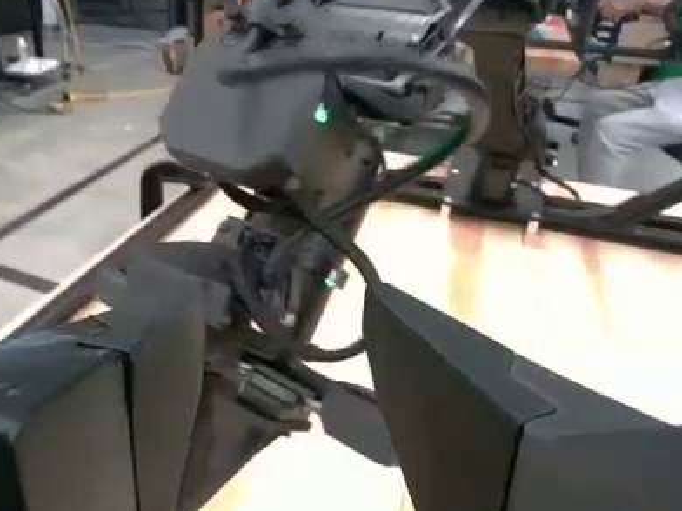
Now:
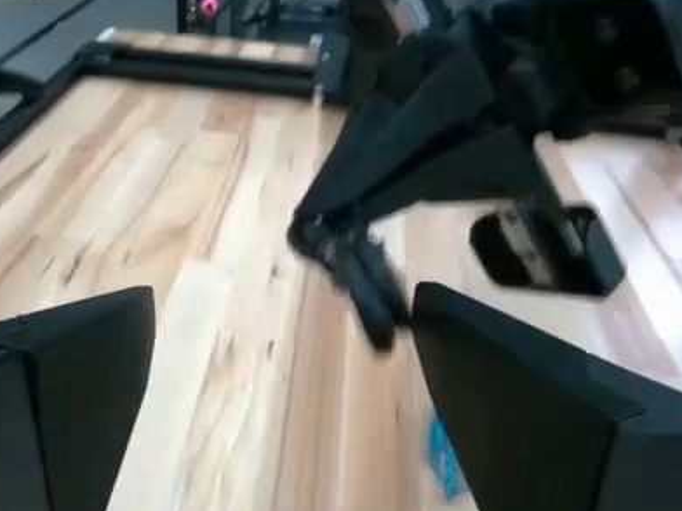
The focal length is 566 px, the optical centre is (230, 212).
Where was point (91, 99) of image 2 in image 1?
hidden
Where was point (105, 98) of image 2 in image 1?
hidden
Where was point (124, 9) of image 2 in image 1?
hidden
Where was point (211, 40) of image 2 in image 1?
hidden
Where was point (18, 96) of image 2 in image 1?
[186, 185]
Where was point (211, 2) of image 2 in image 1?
hidden
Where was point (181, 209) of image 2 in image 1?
hidden
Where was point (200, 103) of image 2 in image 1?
hidden
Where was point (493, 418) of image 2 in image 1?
on the gripper
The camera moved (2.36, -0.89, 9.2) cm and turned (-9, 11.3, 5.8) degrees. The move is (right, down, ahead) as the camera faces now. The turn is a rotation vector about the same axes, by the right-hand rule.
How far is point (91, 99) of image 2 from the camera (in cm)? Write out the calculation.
In image 1: hidden, so can't triangulate
Depth: about 69.3 cm
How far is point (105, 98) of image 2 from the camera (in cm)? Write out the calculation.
In image 1: hidden, so can't triangulate
Depth: about 69.9 cm
